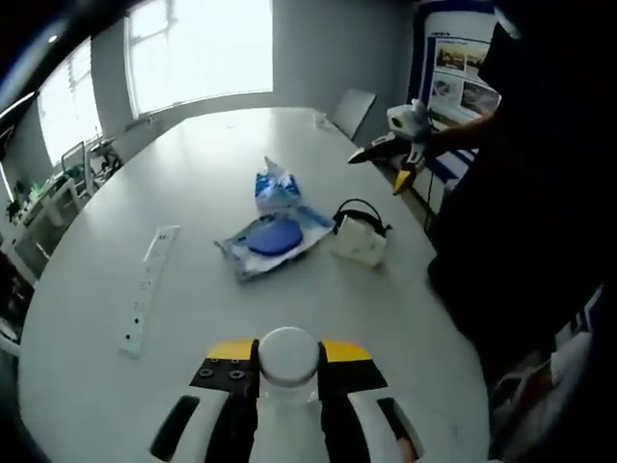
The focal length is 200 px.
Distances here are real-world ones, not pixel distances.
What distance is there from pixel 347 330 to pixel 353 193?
1.120 ft

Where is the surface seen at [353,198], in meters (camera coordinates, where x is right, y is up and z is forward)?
(0.132, 0.112, 0.479)

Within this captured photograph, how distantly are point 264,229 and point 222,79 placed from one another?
85.89 inches

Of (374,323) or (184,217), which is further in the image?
(184,217)

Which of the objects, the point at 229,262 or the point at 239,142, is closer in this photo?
the point at 229,262

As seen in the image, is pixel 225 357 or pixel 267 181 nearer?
pixel 225 357

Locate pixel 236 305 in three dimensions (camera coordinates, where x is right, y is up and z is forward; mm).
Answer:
(-99, -96, 302)

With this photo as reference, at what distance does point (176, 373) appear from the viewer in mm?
220

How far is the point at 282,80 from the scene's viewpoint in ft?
5.074

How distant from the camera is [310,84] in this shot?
1.577m

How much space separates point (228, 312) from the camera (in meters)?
0.294

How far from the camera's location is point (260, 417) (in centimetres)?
19.1

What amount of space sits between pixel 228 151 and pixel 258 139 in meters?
0.157

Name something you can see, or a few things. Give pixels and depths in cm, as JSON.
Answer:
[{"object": "long white power strip", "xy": [147, 289], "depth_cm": 31.3}, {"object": "white table", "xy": [222, 145], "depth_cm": 76.2}]

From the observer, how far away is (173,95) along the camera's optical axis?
154.0cm

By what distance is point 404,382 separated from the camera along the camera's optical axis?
212mm

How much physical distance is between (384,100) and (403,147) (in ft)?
6.388

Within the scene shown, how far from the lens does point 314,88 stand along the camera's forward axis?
5.263 ft
